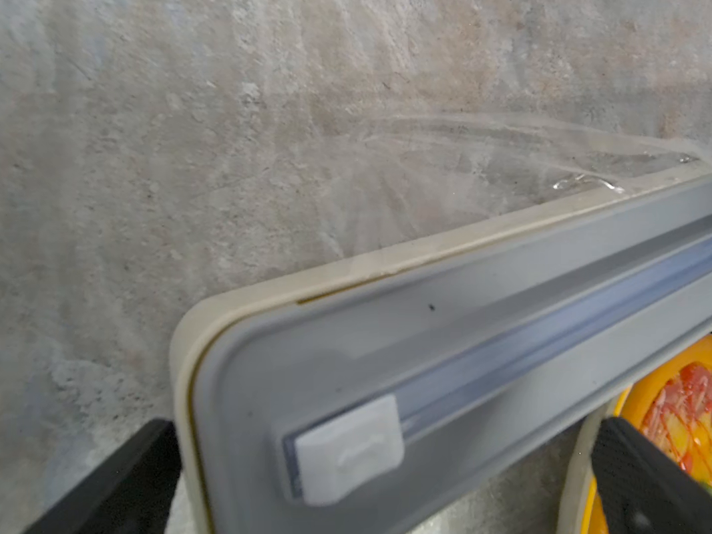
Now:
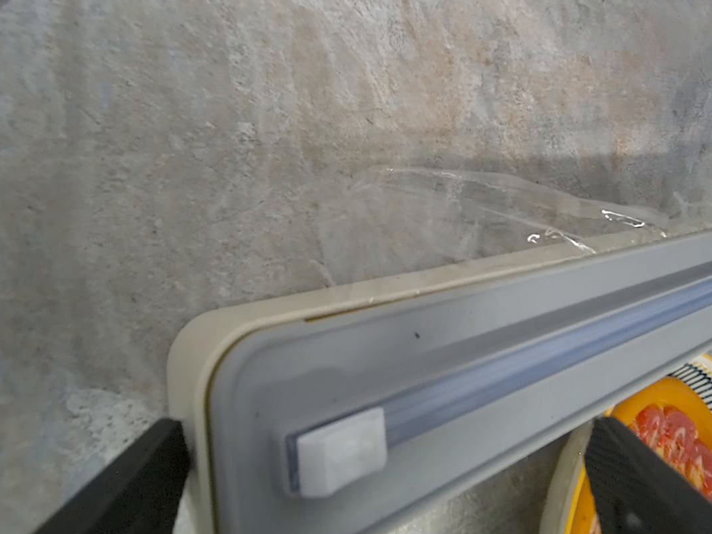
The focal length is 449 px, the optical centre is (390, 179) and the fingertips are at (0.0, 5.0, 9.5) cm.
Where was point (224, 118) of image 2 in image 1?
[226, 78]
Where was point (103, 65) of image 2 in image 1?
[96, 18]
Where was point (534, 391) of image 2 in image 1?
[567, 359]
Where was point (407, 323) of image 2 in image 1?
[420, 295]
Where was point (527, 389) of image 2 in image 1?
[560, 358]
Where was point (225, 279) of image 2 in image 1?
[225, 249]
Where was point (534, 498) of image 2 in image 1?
[556, 497]
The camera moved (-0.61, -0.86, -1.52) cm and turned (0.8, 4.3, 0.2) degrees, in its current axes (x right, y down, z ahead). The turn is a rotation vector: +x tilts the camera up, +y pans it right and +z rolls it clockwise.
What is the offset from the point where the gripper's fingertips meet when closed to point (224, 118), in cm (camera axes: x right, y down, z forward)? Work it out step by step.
Match in image 1: (226, 78)
Lens distortion: small
With the camera's turn undone = (226, 78) rotated by (-0.8, -4.3, -0.2) degrees = (187, 82)
Shift in x = 187 - 224 = -37 px
Pixels from centre = 187 - 390 = -203 px
Depth = (focal length * move right - pixels from centre * move ahead) / shift = (449 * (-0.61) - (-203) * (-1.52)) / (-37) = (-273.89 - 308.56) / (-37) = -582.45 / (-37) = 15.7 cm
Right of the camera ~ -5.9 cm
Down from the camera ~ -2.0 cm
From the fingertips = (right, down, depth) - fingertips = (-5.9, -2.0, 15.7) - (0.0, 5.0, 9.5) = (-5.9, -7.0, 6.2) cm
Between the fingers? no
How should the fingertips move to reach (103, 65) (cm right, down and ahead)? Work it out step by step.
Match in image 1: (96, 18)
Lens distortion: small
With the camera's turn undone = (96, 18) rotated by (-0.8, -4.3, -0.2) degrees = (46, 18)
Shift in x = 46 - 103 = -57 px
Pixels from centre = 46 - 390 = -344 px
Depth = (focal length * move right - pixels from centre * move ahead) / shift = (449 * (-0.61) - (-344) * (-1.52)) / (-57) = (-273.89 - 522.88) / (-57) = -796.77 / (-57) = 14.0 cm
Right of the camera ~ -9.0 cm
Down from the camera ~ -3.3 cm
From the fingertips = (right, down, depth) - fingertips = (-9.0, -3.3, 14.0) - (0.0, 5.0, 9.5) = (-9.0, -8.3, 4.5) cm
Between the fingers? no
